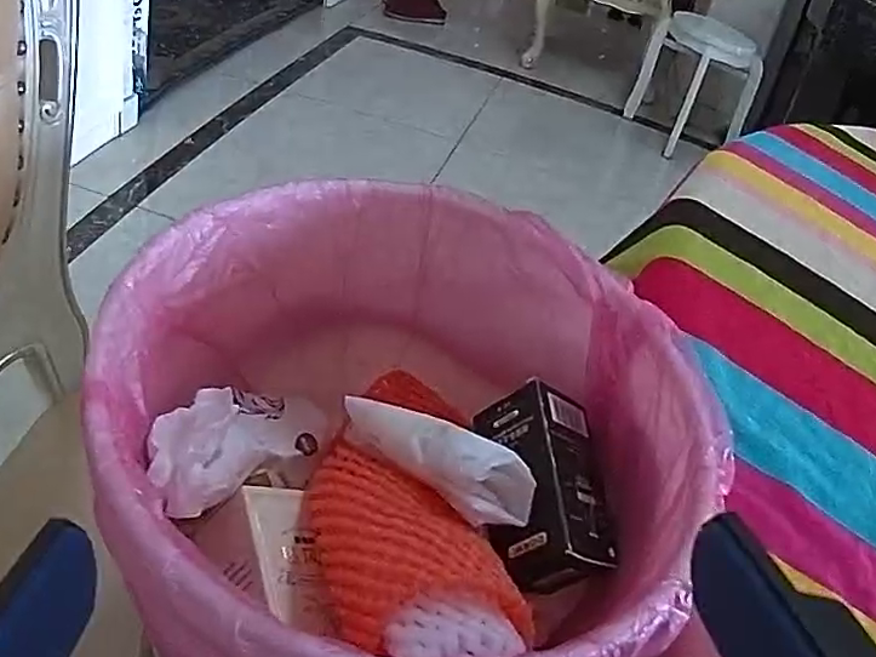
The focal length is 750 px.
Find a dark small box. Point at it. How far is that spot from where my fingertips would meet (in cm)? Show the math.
Where the fingertips would meet: at (393, 516), depth ≈ 13.1 cm
Dark small box: at (562, 548), depth ≈ 28.1 cm
Ahead = object depth - fingertip depth = 28.1 - 13.1 = 15.0 cm
Right of the fingertips ≈ 6.7 cm
Down from the fingertips ≈ 5.5 cm
Total distance = sqrt(ahead^2 + right^2 + down^2) = sqrt(15.0^2 + 6.7^2 + 5.5^2) = 17.3 cm
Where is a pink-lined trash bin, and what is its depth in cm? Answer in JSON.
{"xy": [320, 285], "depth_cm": 37.0}
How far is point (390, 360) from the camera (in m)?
0.41
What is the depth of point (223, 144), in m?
1.95
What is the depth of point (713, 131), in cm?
254.9
